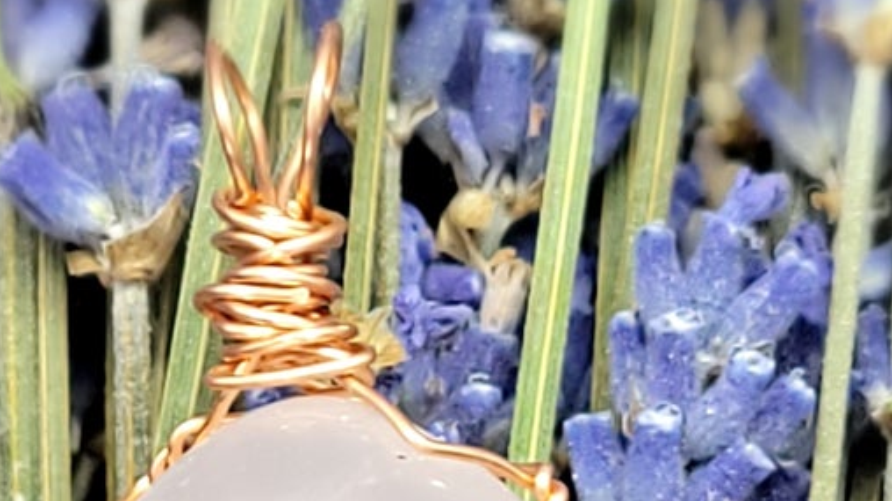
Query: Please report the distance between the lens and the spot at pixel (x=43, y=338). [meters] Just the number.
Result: 0.136
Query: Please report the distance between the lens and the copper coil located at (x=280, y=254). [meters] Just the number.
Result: 0.127
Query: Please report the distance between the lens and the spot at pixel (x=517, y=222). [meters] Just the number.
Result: 0.137
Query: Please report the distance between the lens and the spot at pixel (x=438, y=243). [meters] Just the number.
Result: 0.137
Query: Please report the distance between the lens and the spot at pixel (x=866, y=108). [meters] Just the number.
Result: 0.133
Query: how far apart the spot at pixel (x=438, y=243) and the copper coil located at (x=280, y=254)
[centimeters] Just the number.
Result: 1.2
